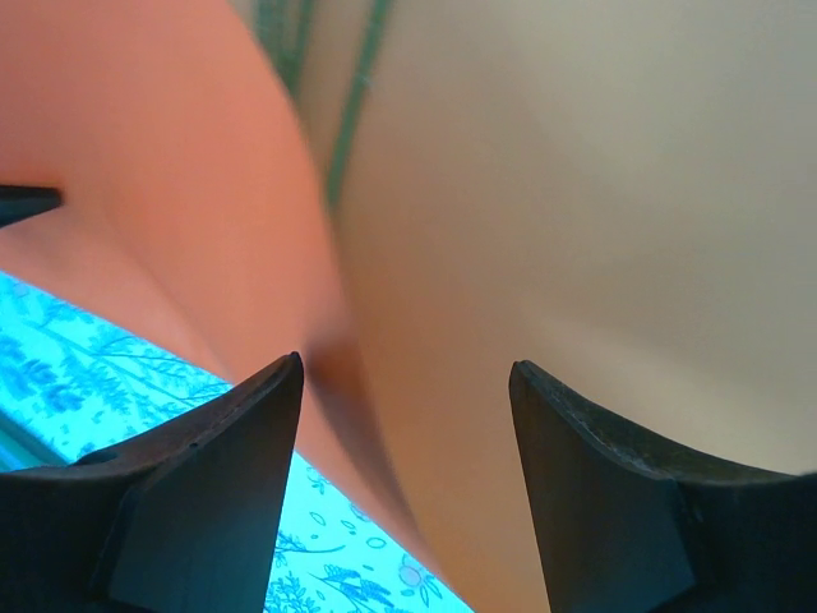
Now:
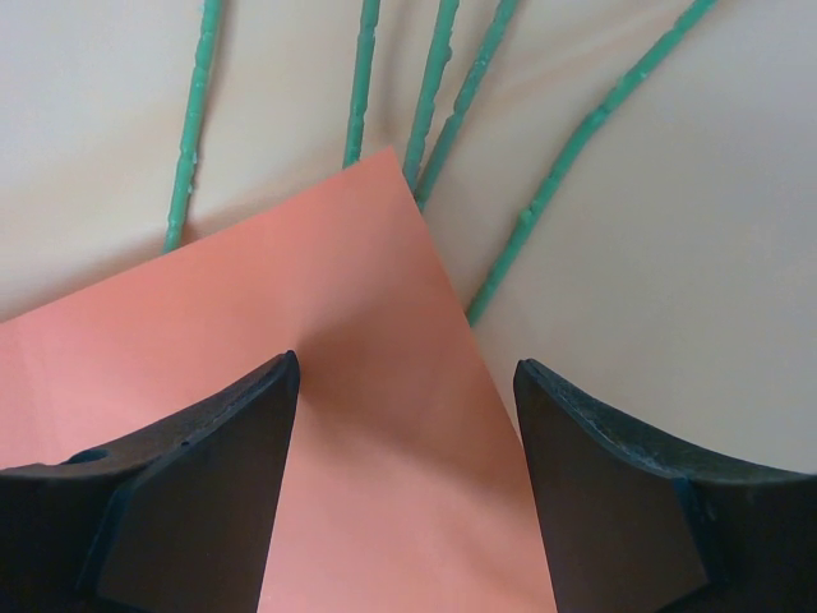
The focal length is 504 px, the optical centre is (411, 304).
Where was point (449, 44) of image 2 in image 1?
out of view
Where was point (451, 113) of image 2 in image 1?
out of view
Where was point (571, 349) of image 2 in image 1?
[419, 62]
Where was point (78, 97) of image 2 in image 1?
out of view
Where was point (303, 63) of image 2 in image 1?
out of view
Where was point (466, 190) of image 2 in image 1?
out of view
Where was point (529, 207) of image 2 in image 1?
out of view
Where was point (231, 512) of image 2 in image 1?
on the gripper
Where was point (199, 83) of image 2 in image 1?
out of view
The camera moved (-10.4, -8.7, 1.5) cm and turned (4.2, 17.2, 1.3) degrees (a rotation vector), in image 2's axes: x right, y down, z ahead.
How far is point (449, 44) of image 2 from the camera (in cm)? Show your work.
In image 1: out of view, so can't triangulate
Estimated depth ~ 14.9 cm
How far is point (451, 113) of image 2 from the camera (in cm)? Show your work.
In image 1: out of view, so can't triangulate
Estimated depth ~ 15.2 cm
